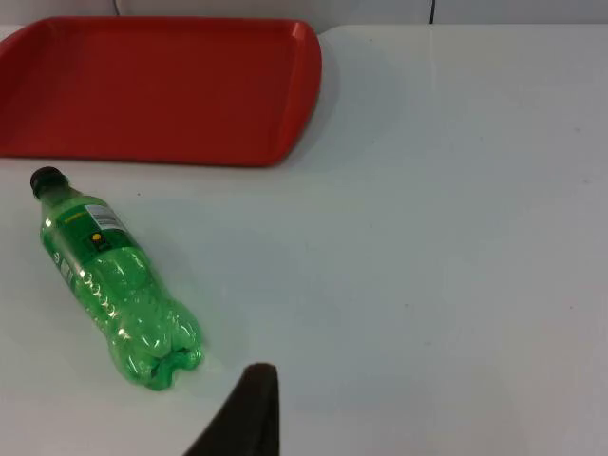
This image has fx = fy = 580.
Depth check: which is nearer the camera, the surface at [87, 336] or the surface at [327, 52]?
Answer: surface at [87, 336]
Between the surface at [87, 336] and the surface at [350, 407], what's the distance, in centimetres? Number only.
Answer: 21.1
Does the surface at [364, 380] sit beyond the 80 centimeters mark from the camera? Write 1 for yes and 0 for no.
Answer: 0
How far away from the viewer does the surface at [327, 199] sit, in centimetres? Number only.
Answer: 54.1
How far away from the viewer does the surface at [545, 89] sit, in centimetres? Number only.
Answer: 62.9
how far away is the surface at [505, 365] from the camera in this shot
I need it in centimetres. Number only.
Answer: 42.4
